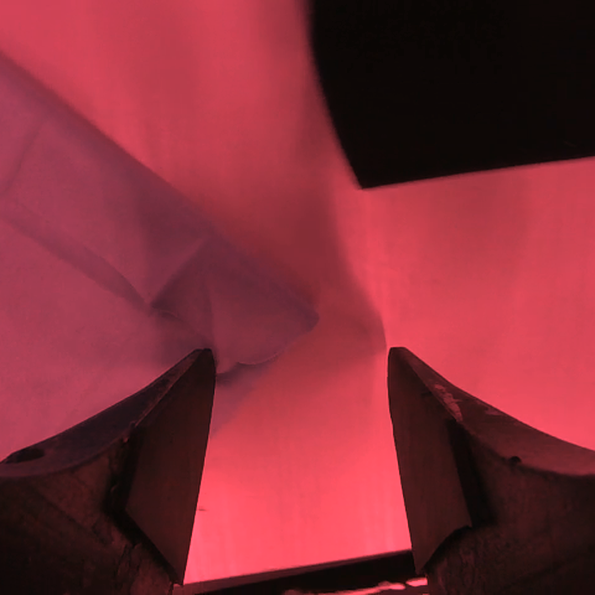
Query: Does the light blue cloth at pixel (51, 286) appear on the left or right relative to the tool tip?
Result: Left
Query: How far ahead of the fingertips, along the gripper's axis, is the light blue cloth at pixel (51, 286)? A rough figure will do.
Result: 10 mm
